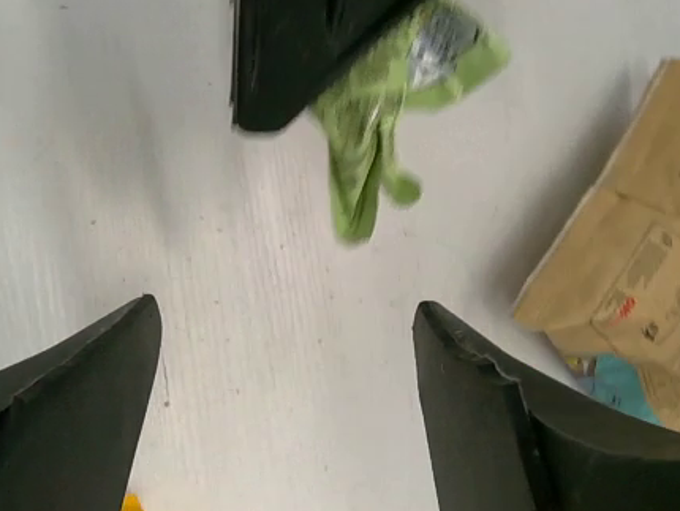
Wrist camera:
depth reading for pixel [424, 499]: 35.4 cm
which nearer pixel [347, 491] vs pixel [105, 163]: pixel [105, 163]
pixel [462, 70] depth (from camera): 17.7 cm
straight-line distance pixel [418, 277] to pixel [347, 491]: 12.2 cm
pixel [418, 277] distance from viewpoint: 35.3 cm
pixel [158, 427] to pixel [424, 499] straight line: 16.0 cm
